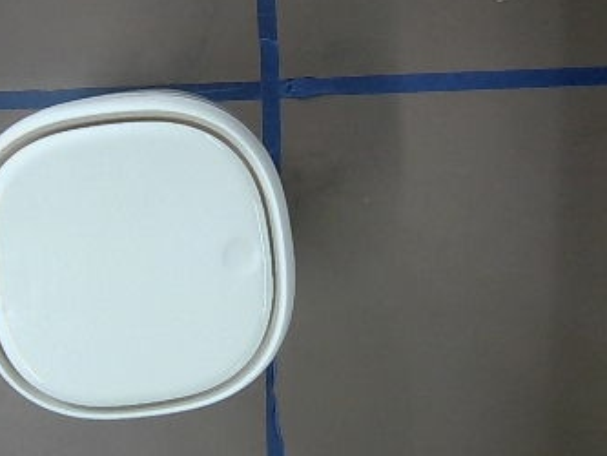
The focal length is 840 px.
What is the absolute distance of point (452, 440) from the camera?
508 millimetres

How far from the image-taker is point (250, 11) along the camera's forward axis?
0.44 m

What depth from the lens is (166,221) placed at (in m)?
0.33

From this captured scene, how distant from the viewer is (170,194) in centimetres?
32.8

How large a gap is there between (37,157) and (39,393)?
0.315 ft

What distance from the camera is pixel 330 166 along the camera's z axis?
1.524 feet

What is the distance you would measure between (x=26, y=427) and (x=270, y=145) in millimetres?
217

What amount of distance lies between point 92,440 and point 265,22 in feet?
0.84

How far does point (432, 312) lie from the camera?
49.0cm

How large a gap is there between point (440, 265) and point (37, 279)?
9.45 inches

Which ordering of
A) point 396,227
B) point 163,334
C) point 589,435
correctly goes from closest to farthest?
point 163,334 < point 396,227 < point 589,435

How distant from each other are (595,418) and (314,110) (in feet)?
0.81

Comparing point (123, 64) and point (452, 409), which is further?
point (452, 409)

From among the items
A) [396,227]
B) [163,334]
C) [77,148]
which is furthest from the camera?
[396,227]

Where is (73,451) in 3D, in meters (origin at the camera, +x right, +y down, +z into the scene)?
(-0.134, 0.131, 0.485)

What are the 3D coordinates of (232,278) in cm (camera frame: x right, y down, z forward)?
(-2.9, 2.0, 33.8)

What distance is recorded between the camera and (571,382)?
19.99 inches

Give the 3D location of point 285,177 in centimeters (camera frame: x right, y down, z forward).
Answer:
(-1.0, -2.8, 46.3)

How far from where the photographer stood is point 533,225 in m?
0.48

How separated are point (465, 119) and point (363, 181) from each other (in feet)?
0.21

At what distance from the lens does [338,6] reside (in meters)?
0.45

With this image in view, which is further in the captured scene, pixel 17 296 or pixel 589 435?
pixel 589 435

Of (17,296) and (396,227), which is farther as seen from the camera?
(396,227)
